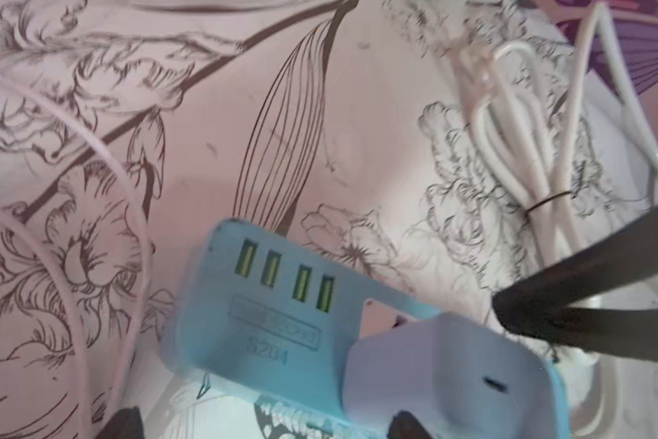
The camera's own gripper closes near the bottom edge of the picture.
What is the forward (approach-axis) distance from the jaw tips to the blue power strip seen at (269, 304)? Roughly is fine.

Roughly 2 inches

